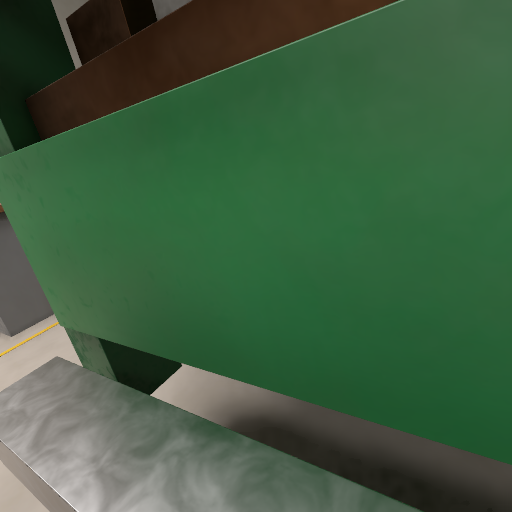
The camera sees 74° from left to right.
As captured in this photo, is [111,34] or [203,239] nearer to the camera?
[203,239]

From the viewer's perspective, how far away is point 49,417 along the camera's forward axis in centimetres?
56.9

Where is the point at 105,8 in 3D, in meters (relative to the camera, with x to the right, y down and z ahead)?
(-0.315, -0.518, 0.709)

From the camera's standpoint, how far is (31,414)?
58.6 cm

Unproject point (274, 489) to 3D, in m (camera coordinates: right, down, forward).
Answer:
(0.020, 0.257, 0.373)

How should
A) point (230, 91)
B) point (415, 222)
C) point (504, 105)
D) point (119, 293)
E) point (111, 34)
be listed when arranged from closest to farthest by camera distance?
point (504, 105)
point (415, 222)
point (230, 91)
point (119, 293)
point (111, 34)

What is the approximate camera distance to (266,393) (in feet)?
4.513

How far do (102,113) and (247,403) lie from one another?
3.778ft

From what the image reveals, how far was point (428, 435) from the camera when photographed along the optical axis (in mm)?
384

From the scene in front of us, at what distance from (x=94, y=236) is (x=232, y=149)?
37.0cm

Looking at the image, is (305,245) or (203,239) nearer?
(305,245)

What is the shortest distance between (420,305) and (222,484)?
300 mm

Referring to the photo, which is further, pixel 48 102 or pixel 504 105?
pixel 48 102

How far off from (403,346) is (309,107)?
0.845 feet

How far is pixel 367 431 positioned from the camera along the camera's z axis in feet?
3.660

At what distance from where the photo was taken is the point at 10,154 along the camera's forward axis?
0.666 meters

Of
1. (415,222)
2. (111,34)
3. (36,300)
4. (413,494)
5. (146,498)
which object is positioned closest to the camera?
(415,222)

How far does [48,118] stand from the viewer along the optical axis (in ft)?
2.249

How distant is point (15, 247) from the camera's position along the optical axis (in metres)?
2.456

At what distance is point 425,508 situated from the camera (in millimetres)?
873

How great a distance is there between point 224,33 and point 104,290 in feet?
1.669

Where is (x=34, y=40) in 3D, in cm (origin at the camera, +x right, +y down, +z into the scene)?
(-46.9, -45.7, 71.8)

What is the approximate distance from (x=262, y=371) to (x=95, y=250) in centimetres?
38.3
